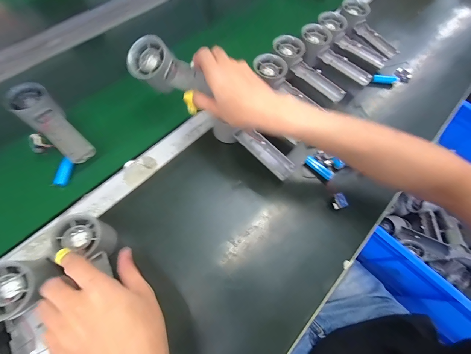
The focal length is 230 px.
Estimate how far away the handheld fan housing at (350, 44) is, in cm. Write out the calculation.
Edges: (321, 12), (378, 68)
Real span ~ 16.3 cm
Span in the image = sqrt((378 - 321)**2 + (68 - 12)**2) = 80 px
Depth = focal length * real span / span in the image = 230 * 16.3 / 80 = 46.9 cm
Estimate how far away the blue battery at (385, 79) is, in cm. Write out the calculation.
Edges: (372, 78), (399, 80)
Real span ~ 5.6 cm
Span in the image = sqrt((399 - 372)**2 + (80 - 78)**2) = 27 px
Depth = focal length * real span / span in the image = 230 * 5.6 / 27 = 47.7 cm
